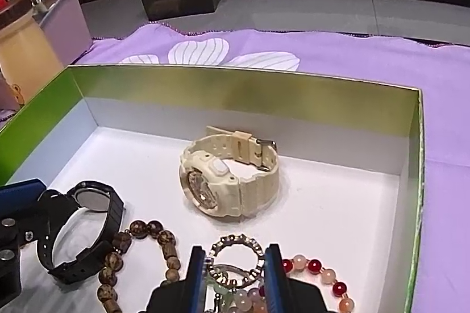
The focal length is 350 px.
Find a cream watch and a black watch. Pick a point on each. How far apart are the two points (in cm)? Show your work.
Cream watch: at (215, 191), depth: about 20.1 cm
Black watch: at (95, 196), depth: about 23.0 cm
Gap across the image: about 8.7 cm
Depth gap = 23.0 - 20.1 = 2.9 cm
Total distance = sqrt(gap across the image^2 + depth gap^2) = sqrt(8.7^2 + 2.9^2) = 9.2 cm
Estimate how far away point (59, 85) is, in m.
0.266
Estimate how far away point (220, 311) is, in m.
0.169
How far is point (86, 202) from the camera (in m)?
0.235
